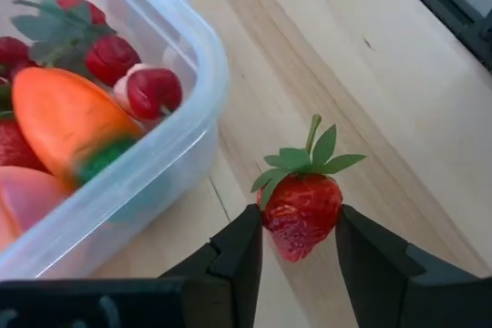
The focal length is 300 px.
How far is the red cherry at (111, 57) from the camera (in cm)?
15.3
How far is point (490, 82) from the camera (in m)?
0.153
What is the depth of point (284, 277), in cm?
12.9
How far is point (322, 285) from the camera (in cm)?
12.6
